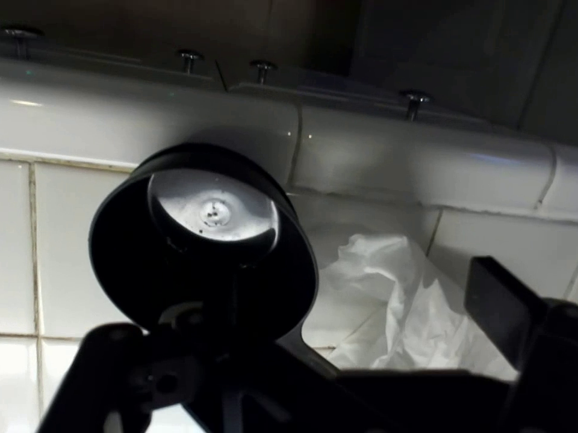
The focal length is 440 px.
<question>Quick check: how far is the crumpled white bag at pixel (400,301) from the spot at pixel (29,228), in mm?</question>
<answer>About 191 mm.</answer>
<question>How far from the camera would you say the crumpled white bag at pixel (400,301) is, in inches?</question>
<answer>About 8.7 in from the camera.</answer>
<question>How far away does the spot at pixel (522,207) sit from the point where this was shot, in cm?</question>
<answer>Looks like 27.2 cm.</answer>
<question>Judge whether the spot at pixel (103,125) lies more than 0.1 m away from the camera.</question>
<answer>yes</answer>
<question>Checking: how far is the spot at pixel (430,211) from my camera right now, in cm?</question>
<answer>Depth: 26.2 cm.</answer>
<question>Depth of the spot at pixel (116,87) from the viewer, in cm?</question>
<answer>Estimated at 20.6 cm.</answer>
